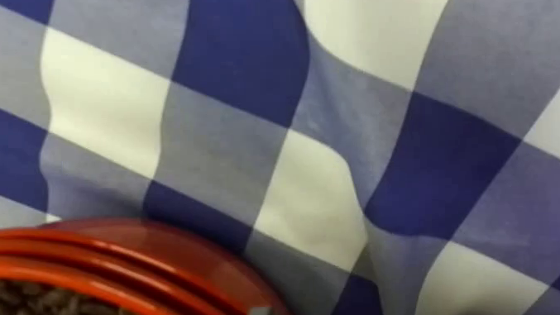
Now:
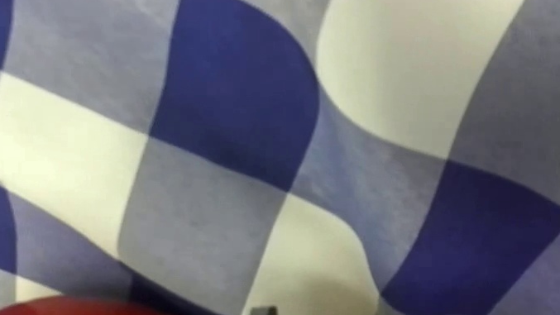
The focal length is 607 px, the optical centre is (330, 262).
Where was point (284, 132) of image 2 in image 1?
[281, 75]
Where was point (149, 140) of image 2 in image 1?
[171, 84]
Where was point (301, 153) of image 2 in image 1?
[296, 93]
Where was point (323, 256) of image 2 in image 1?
[317, 182]
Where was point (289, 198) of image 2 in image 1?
[290, 133]
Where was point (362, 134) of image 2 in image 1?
[343, 66]
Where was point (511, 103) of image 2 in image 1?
[464, 44]
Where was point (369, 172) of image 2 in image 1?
[351, 107]
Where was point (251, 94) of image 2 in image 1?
[255, 42]
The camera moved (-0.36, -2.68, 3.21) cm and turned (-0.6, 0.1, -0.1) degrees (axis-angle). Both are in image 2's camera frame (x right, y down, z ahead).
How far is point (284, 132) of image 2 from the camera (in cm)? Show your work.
Same point in image 1: (281, 75)
Lens distortion: small
Corrected for the turn = (281, 75) rotated by (0.6, -0.1, 0.1) degrees = (280, 68)
Parallax in y = 68 - 132 = -64 px
Pixels from centre = 68 - 262 = -194 px
Depth = (focal length * move down - pixels from centre * move ahead) / parallax = (607 * (-2.68) - (-194) * 3.21) / (-64) = (-1626.76 - (-622.74)) / (-64) = -1004.02 / (-64) = 15.7 cm
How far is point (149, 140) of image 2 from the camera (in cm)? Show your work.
Same point in image 1: (171, 84)
Lens distortion: small
Corrected for the turn = (171, 84) rotated by (0.6, -0.1, 0.1) degrees = (170, 77)
Parallax in y = 77 - 140 = -63 px
Pixels from centre = 77 - 262 = -185 px
Depth = (focal length * move down - pixels from centre * move ahead) / parallax = (607 * (-2.68) - (-185) * 3.21) / (-63) = (-1626.76 - (-593.85)) / (-63) = -1032.91 / (-63) = 16.4 cm
